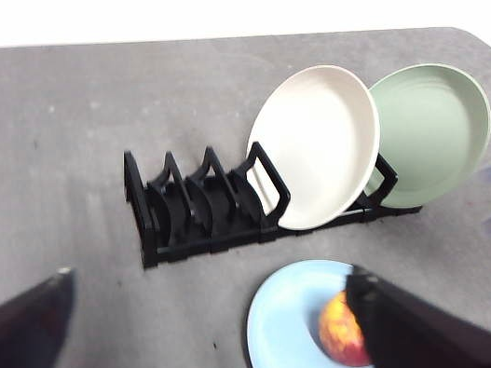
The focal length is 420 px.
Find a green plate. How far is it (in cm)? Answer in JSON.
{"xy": [433, 110], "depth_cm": 56.7}
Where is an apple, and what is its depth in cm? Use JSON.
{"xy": [340, 334], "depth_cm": 40.9}
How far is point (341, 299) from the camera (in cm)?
42.8
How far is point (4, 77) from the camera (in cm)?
70.1
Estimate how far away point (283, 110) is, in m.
0.57
